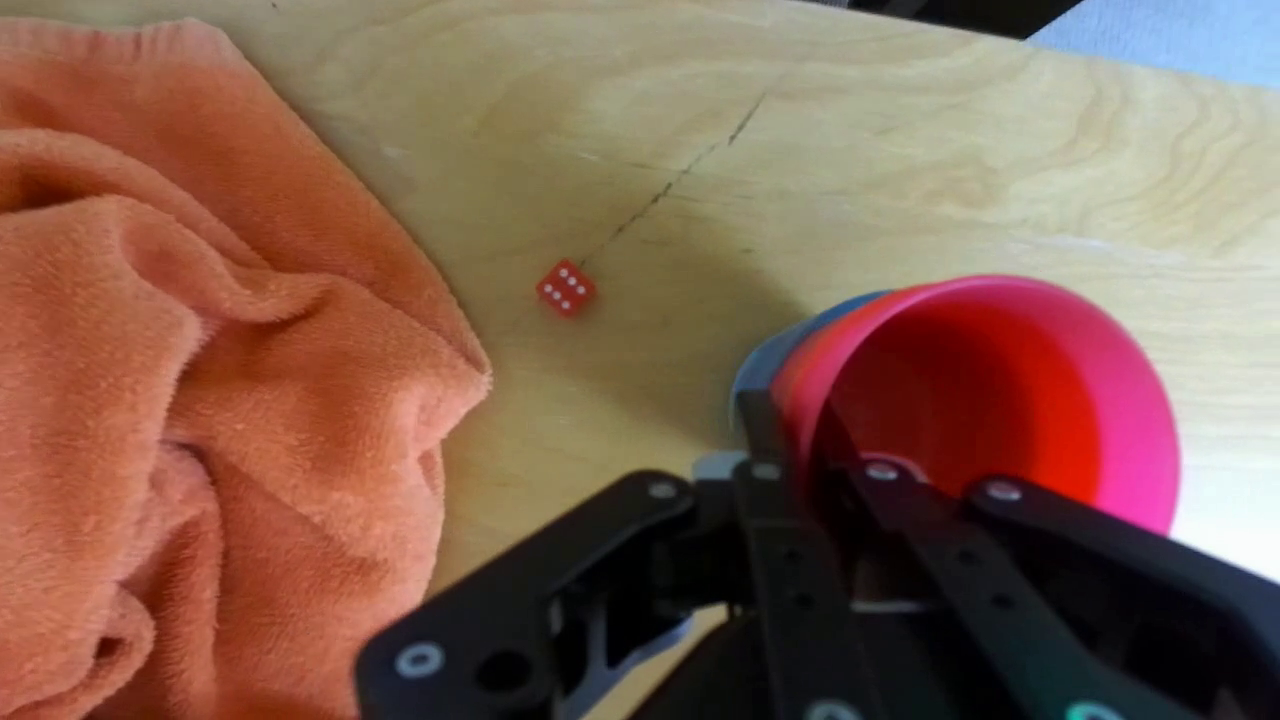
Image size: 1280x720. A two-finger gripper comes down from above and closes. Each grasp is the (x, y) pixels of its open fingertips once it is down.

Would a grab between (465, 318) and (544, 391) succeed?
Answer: No

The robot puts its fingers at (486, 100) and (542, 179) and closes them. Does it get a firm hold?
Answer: No

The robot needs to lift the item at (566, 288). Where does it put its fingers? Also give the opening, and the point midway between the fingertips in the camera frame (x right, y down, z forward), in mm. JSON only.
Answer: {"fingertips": [[528, 253], [605, 327]], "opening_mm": 37, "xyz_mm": [-27, -25, 252]}

